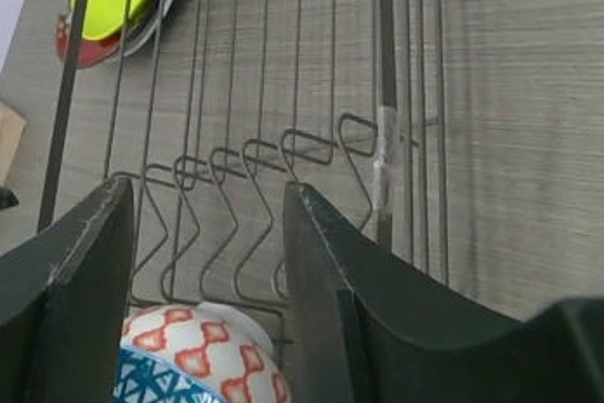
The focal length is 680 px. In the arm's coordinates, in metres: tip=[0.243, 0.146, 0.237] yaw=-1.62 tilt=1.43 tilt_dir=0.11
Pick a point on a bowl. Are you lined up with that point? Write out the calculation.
Bowl: pixel (202, 391)
Where the gripper would land if lowered straight down: (598, 322)
Offset right in the picture ≈ -0.137 m
Offset up in the picture ≈ -0.024 m
Picture right, in the arm's axes = (cos(yaw), sin(yaw)) = (cos(-1.62), sin(-1.62)) = (-0.049, -0.999)
Picture up, in the arm's axes = (-sin(yaw), cos(yaw)) = (0.999, -0.049)
Move = offset right * picture right + offset up * picture up = -0.137 * (-0.049, -0.999) + (-0.024) * (0.999, -0.049) = (-0.017, 0.138) m
Target = tip + move = (0.243, 0.146) + (-0.017, 0.138) = (0.226, 0.284) m
Distance to move = sqrt((-0.017)^2 + 0.138^2) = 0.139 m
Lined up (within 0.02 m)? 0.139 >= 0.02, so no
